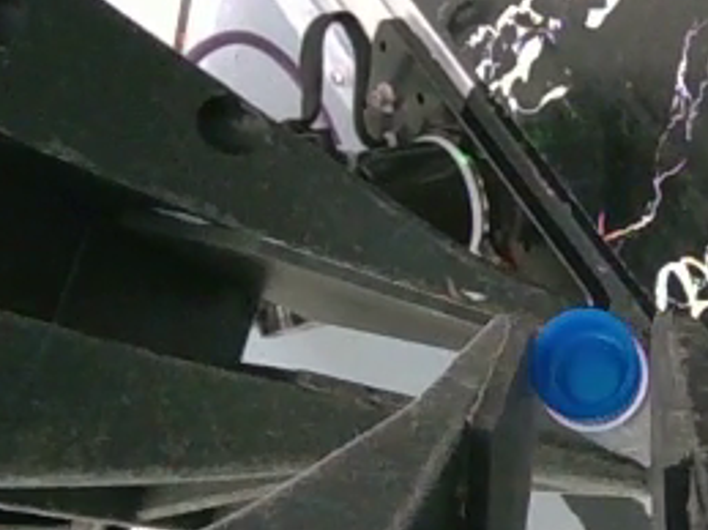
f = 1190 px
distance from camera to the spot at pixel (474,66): 0.552m.
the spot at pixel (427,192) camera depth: 0.547m.
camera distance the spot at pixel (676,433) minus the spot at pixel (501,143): -0.444m.
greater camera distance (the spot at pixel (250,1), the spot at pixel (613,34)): The spot at pixel (250,1).
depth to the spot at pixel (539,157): 0.528m.
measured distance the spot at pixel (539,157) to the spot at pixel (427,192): 0.054m.
